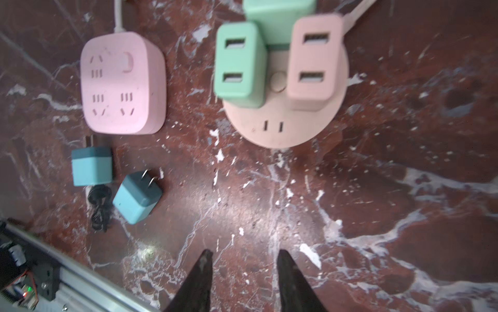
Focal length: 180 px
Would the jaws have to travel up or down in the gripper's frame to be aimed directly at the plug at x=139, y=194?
Move down.
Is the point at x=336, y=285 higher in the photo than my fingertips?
No.
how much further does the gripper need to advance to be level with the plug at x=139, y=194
Around 10.1 cm to go.
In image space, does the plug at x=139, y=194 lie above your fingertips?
Yes.
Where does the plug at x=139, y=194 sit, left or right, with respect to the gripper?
Going by the photo, left.
